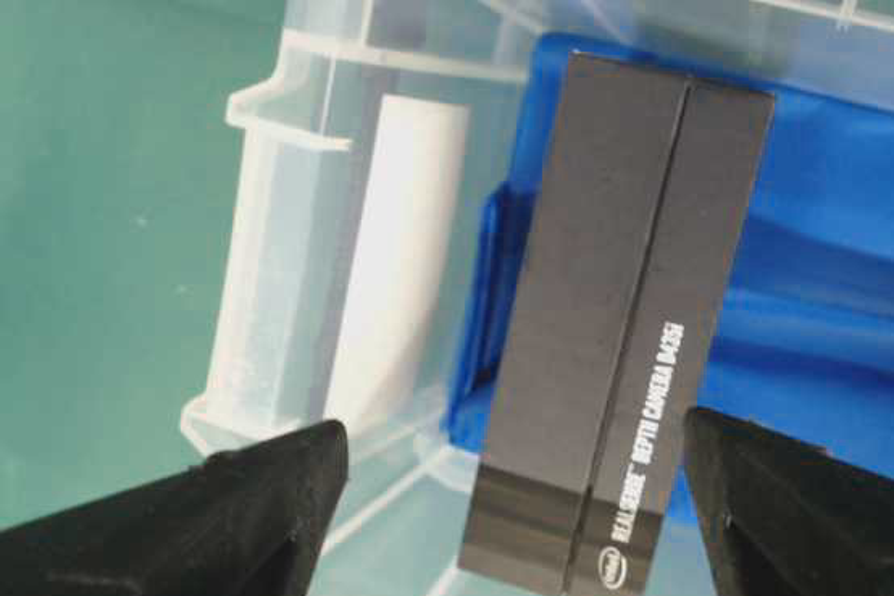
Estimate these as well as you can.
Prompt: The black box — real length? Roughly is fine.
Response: 0.14 m

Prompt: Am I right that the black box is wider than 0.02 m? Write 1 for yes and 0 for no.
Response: 1

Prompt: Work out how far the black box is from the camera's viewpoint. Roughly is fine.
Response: 0.26 m

